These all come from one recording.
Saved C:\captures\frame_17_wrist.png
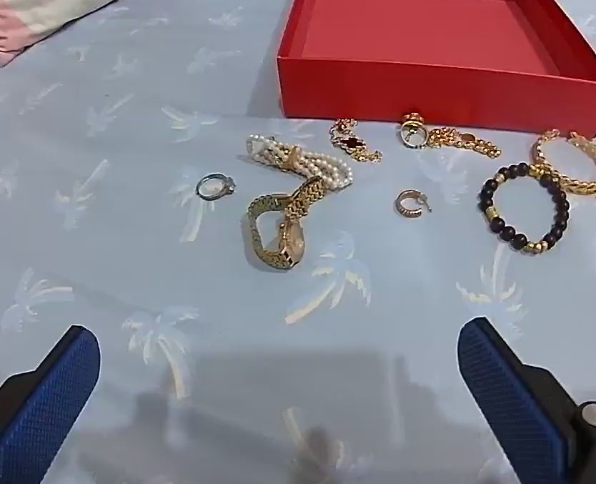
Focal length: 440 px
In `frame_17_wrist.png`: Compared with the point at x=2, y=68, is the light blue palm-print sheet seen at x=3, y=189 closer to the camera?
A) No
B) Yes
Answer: B
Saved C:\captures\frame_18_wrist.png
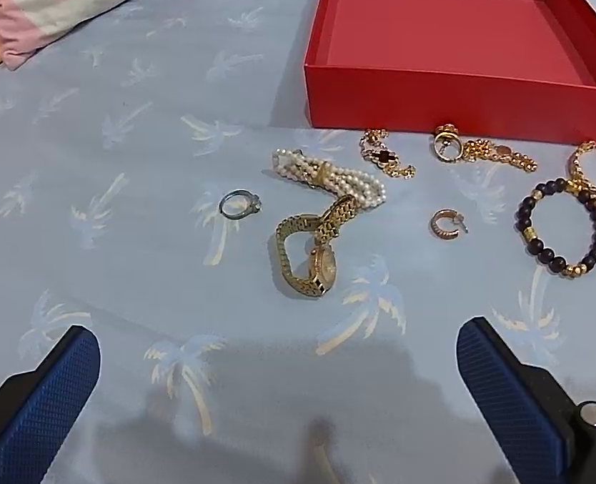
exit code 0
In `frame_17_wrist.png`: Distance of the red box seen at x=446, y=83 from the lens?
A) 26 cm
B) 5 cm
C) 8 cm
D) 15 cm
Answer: A
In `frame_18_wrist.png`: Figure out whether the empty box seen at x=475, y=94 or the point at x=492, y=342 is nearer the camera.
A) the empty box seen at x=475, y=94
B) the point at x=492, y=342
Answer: B
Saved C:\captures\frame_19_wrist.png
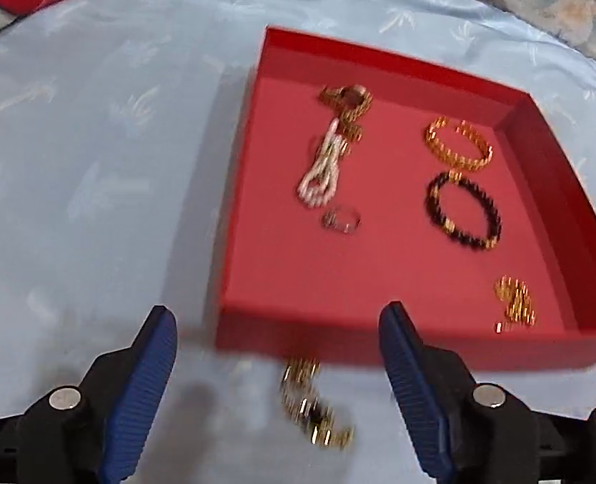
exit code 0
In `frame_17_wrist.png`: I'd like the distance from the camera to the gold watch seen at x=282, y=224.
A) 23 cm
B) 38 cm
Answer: A
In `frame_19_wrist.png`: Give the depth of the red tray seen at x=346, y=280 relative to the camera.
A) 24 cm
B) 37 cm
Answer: A
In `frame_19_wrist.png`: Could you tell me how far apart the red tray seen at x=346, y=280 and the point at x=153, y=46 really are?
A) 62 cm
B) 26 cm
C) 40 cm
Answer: B
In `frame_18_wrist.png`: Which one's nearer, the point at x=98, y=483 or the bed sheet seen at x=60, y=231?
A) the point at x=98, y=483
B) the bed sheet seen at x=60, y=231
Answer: A
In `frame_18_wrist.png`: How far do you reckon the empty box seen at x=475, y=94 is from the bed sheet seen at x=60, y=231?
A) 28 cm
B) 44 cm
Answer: A
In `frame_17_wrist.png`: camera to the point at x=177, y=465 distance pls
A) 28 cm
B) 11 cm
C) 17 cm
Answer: C
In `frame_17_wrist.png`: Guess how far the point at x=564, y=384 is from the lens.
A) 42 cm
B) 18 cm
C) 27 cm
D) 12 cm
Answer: B
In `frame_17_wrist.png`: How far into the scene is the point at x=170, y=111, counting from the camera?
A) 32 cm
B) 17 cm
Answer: A
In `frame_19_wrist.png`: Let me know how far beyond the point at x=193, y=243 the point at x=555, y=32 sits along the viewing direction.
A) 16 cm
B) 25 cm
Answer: B
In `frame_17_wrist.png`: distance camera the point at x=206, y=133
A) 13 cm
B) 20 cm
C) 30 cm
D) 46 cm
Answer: C
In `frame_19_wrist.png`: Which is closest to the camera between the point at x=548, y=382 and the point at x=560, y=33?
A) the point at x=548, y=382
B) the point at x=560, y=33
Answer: A
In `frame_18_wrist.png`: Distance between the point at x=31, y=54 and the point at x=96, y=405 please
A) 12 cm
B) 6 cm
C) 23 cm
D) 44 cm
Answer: D
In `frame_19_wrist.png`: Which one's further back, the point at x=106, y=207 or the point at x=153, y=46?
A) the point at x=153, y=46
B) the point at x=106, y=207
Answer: A
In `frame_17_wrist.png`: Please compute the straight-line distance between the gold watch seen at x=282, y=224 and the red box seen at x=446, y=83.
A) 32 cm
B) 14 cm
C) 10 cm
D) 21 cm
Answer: B
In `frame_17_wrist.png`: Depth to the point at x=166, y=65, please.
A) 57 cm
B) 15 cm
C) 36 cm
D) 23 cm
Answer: C
